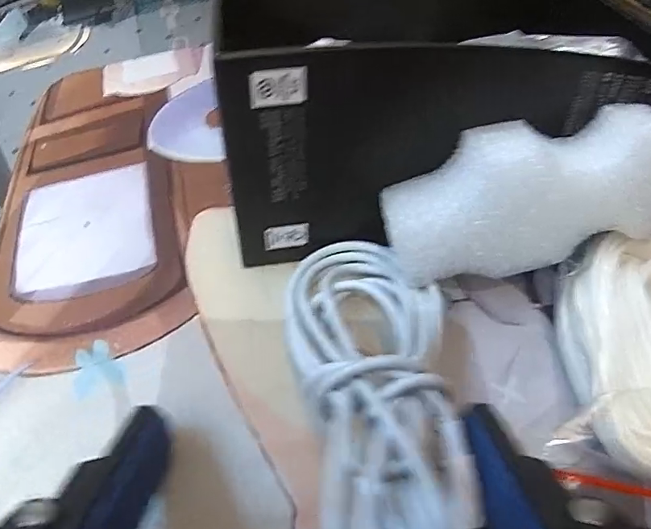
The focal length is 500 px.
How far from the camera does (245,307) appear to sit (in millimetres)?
151

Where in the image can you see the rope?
(649, 360)

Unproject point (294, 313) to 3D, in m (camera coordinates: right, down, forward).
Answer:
(-0.008, 0.013, 0.133)

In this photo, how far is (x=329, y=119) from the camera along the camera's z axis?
124 mm

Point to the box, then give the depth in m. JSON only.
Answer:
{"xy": [400, 110], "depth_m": 0.126}

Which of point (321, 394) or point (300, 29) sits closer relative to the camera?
point (321, 394)

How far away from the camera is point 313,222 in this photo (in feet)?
0.493

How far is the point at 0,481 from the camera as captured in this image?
0.353 ft

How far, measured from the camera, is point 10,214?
0.180 meters

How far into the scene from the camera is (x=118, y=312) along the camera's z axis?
0.488 ft

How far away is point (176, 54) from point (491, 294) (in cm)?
23.3

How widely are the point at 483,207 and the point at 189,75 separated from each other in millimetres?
195

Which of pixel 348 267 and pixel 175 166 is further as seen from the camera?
pixel 175 166

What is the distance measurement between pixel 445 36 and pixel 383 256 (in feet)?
0.473

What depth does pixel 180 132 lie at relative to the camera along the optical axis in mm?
215

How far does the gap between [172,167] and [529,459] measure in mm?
172

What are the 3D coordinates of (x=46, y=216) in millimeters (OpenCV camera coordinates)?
(-114, -21, 179)

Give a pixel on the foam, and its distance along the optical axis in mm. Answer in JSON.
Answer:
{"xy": [536, 199], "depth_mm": 125}

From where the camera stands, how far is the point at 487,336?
14.5cm

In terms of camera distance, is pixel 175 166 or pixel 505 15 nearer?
pixel 175 166
